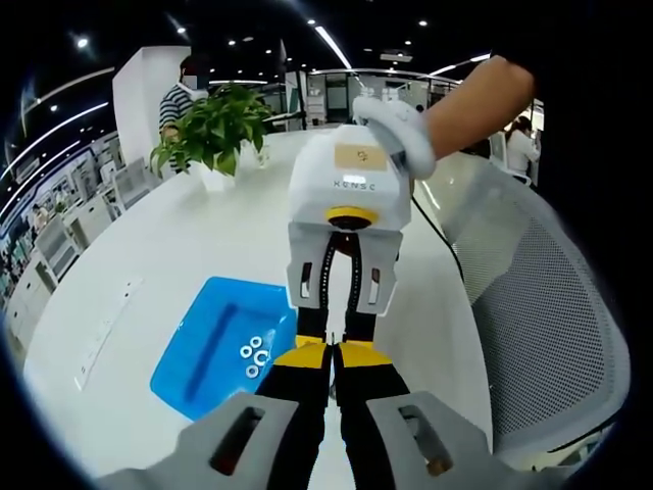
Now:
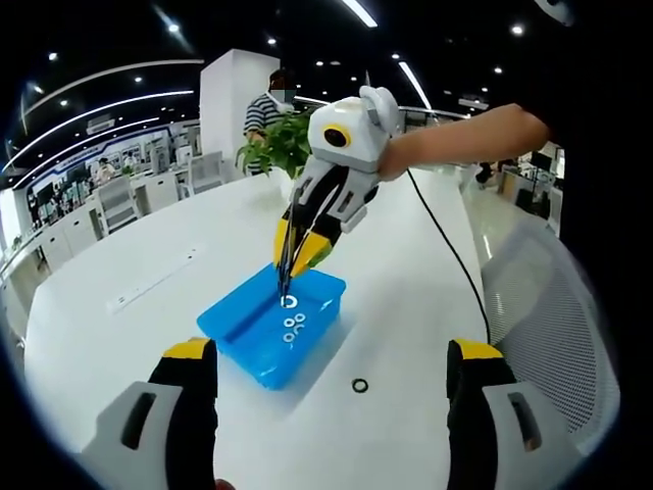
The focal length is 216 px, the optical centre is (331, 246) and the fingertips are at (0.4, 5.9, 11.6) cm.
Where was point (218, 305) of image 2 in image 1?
[169, 352]
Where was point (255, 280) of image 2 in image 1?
[198, 305]
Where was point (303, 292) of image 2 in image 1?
[251, 307]
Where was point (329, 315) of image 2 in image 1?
[287, 335]
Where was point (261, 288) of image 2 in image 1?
[207, 314]
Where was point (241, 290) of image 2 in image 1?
[187, 323]
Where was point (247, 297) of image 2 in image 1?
[195, 331]
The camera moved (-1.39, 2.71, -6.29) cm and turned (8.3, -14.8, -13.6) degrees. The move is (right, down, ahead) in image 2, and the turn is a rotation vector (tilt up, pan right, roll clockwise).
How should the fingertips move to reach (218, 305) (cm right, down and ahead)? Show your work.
In image 1: (169, 352)
Lens distortion: too large to triangulate
Estimated depth ≈ 23.9 cm
Right of the camera ≈ -14.2 cm
Down from the camera ≈ 7.5 cm
From the fingertips = (right, down, depth) − fingertips = (-14.2, 7.5, 23.9) − (0.4, 5.9, 11.6) = (-14.6, 1.6, 12.3) cm
Would closing now pinch that exact spot? no
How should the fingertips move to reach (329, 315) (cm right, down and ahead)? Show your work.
In image 1: (287, 335)
Lens distortion: small
Without the rotation = (287, 335) rotated by (-8.3, 14.8, 13.6) degrees = (318, 363)
Shift in y = 363 − 315 = 48 px
Pixels from centre = 363 − 246 = 117 px
Depth = (focal length × move down − pixels from centre × move ahead) ÷ shift = (216 × 2.71 − 117 × (-6.29)) ÷ 48 = (585.36 − (-735.93)) ÷ 48 = 1321.29 ÷ 48 = 27.5 cm
Right of the camera ≈ -0.3 cm
Down from the camera ≈ 9.2 cm
From the fingertips = (right, down, depth) − fingertips = (-0.3, 9.2, 27.5) − (0.4, 5.9, 11.6) = (-0.7, 3.3, 15.9) cm
Would closing now pinch that exact spot? no
